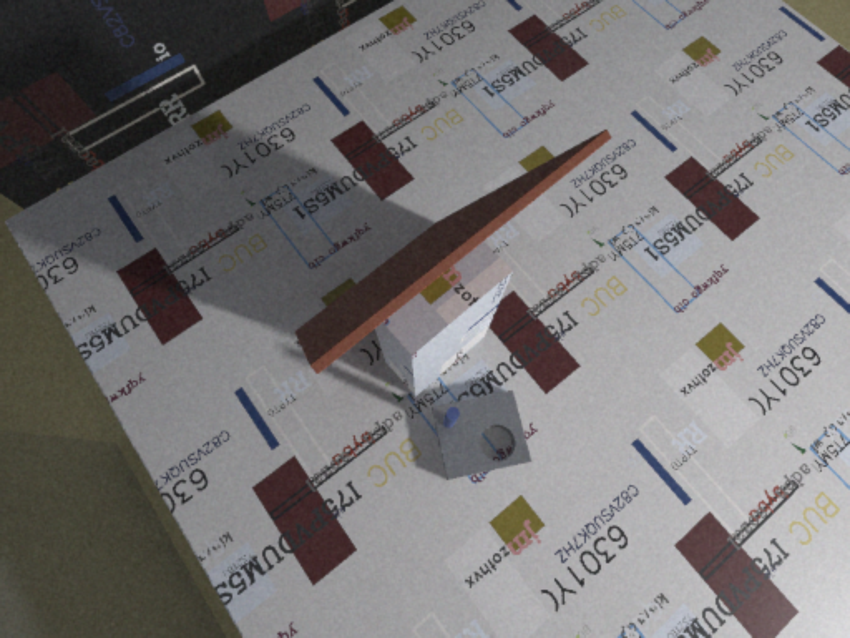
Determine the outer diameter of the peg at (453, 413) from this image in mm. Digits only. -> 9
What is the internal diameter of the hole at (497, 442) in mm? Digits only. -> 28
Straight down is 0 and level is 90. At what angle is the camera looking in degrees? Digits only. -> 18
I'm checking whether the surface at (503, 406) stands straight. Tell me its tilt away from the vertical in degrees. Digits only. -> 90
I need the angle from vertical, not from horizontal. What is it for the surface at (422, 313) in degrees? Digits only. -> 90
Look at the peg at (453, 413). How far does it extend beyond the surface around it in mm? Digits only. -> 58
